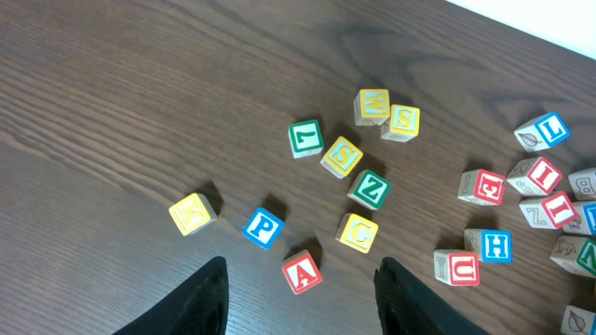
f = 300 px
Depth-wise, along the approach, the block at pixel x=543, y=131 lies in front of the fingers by 9 inches.
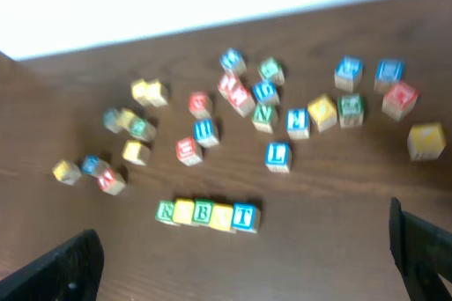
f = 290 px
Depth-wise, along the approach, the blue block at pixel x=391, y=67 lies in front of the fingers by 13 inches.
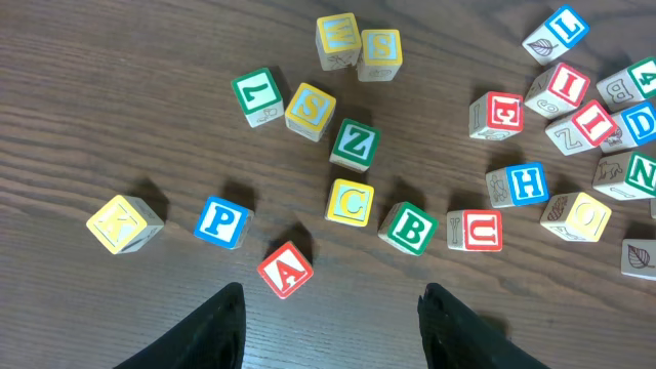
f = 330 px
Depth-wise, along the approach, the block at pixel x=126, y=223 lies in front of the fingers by 5 inches.
